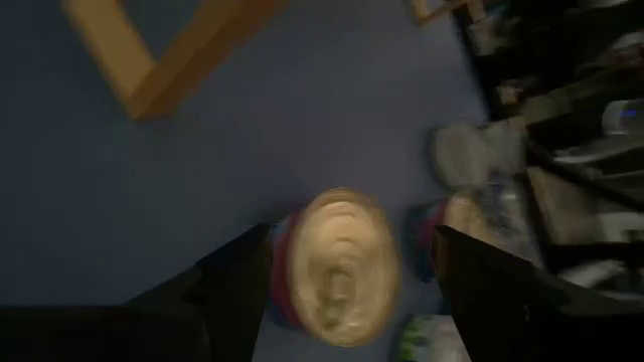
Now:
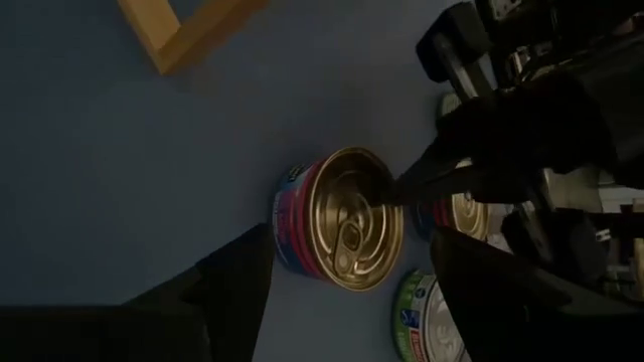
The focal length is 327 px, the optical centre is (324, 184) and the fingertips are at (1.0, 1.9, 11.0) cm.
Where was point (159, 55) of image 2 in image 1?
[132, 101]
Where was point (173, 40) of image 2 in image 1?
[146, 84]
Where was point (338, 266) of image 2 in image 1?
[327, 320]
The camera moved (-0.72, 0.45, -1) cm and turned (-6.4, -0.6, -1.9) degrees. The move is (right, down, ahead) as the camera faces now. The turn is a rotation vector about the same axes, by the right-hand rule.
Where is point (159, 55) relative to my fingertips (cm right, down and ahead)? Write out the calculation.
Match in image 1: (132, 101)
Lens distortion: small
With the camera's turn undone = (132, 101) rotated by (6.4, 0.6, 1.9) degrees = (133, 55)
Shift in x = 133 - 159 = -26 px
Pixels from centre = 133 - 324 = -191 px
Depth = (focal length × move right - pixels from centre × move ahead) / shift = (327 × (-0.72) - (-191) × (-1)) / (-26) = (-235.44 - 191) / (-26) = -426.44 / (-26) = 16.4 cm
Right of the camera = (x - centre x) × depth / focal length = (159 - 324) × 16.4 / 327 = -8.3 cm
Down from the camera = (y - centre y) × depth / focal length = (55 - 184) × 16.4 / 327 = -6.5 cm
Offset = (right, down, depth) - fingertips = (-8.3, -6.5, 16.4) - (1.0, 1.9, 11.0) = (-9.3, -8.4, 5.4) cm
Is that point where the fingertips would close? no
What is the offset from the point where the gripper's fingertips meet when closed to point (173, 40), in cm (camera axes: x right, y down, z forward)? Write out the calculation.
Match in image 1: (146, 84)
Lens distortion: small
With the camera's turn undone = (146, 84) rotated by (6.4, 0.6, 1.9) degrees = (147, 37)
Shift in x = 147 - 173 = -26 px
Pixels from centre = 147 - 324 = -177 px
Depth = (focal length × move right - pixels from centre × move ahead) / shift = (327 × (-0.72) - (-177) × (-1)) / (-26) = (-235.44 - 177) / (-26) = -412.44 / (-26) = 15.9 cm
Right of the camera = (x - centre x) × depth / focal length = (173 - 324) × 15.9 / 327 = -7.3 cm
Down from the camera = (y - centre y) × depth / focal length = (40 - 184) × 15.9 / 327 = -7.0 cm
Offset = (right, down, depth) - fingertips = (-7.3, -7.0, 15.9) - (1.0, 1.9, 11.0) = (-8.3, -8.9, 4.9) cm
Is that point where the fingertips would close? no
